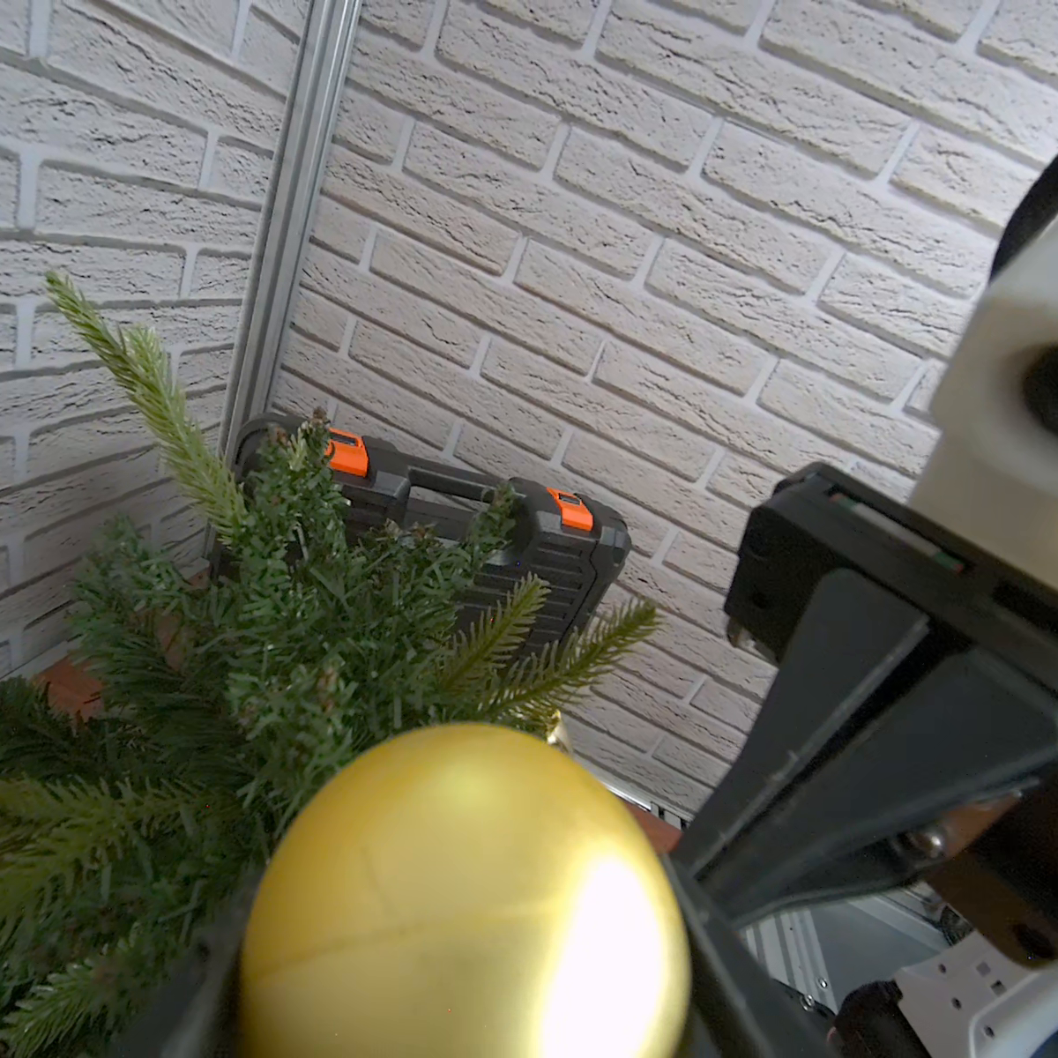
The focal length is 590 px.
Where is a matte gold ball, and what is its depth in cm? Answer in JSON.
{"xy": [480, 960], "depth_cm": 6.8}
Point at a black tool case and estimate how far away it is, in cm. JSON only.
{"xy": [568, 545], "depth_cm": 56.4}
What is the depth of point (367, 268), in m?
0.659
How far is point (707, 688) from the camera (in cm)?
72.0
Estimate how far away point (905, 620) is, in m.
0.131
